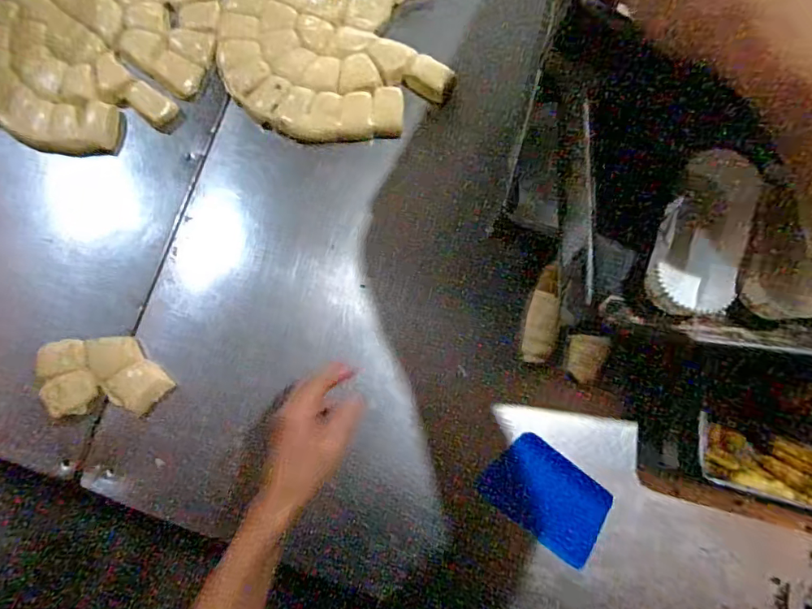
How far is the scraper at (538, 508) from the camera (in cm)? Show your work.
Opposite edges: (487, 465), (593, 549)
True span ≈ 14.4 cm
Span in pixels = √((593 − 487)² + (549 − 465)²) = 135 px
Focal length ≈ 480 px
Distance from the camera = focal length × true span ÷ span in pixels = 480 × 14.4 ÷ 135 = 51.2 cm
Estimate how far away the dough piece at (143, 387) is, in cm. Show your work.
Opposite edges: (116, 405), (160, 365)
True span ≈ 6.8 cm
Span in pixels = √((160 − 116)² + (405 − 365)²) = 59 px
Distance from the camera = focal length × true span ÷ span in pixels = 480 × 6.8 ÷ 59 = 55.3 cm
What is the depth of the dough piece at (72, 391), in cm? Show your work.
Opposite edges: (38, 393), (99, 393)
True span ≈ 6.9 cm
Span in pixels = 99 − 38 = 61 px
Distance from the camera = focal length × true span ÷ span in pixels = 480 × 6.9 ÷ 61 = 54.3 cm
